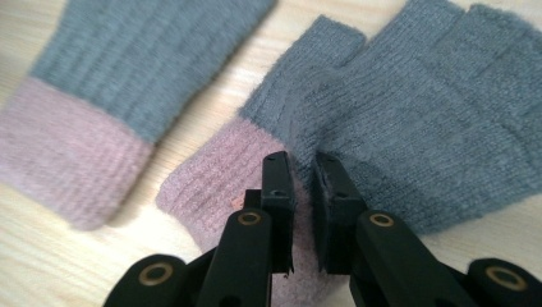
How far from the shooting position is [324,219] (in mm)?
72

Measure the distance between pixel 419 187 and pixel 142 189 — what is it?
124mm

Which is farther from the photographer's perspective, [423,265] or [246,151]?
[246,151]

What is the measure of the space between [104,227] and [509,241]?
184 millimetres

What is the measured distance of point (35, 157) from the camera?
132mm

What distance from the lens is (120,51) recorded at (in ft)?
0.469

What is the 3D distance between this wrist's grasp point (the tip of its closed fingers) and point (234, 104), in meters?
0.050

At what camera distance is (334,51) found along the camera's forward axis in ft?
0.339

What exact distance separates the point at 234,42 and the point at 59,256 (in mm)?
141

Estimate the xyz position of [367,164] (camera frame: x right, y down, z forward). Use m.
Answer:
(0.032, 0.004, 0.091)

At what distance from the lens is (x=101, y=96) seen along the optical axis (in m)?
0.138

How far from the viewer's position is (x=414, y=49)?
98mm

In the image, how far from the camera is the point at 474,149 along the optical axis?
0.086 metres

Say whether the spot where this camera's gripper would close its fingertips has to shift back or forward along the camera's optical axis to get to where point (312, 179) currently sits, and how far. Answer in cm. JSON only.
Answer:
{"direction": "back", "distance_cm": 2.2}

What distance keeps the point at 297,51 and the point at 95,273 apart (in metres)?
0.142

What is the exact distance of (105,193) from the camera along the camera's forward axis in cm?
12.7

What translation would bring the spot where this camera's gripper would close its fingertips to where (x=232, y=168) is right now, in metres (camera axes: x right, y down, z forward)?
(-0.023, -0.001, -0.013)

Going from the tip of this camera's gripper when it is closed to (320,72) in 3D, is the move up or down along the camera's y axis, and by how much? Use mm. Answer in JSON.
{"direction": "up", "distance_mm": 36}

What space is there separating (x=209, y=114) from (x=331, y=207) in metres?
0.095

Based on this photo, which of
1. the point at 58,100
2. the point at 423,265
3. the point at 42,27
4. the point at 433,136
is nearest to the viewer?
the point at 423,265

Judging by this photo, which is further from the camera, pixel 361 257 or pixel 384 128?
pixel 384 128

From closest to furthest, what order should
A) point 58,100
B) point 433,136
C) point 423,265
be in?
point 423,265 < point 433,136 < point 58,100

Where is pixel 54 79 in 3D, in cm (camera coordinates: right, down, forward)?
(-11.3, -3.8, 14.4)

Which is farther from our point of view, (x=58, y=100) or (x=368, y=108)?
(x=58, y=100)

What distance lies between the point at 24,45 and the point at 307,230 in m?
0.201

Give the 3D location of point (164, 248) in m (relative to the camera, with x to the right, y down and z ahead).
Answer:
(-0.051, 0.046, 0.134)

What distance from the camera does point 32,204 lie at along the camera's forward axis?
5.87 inches
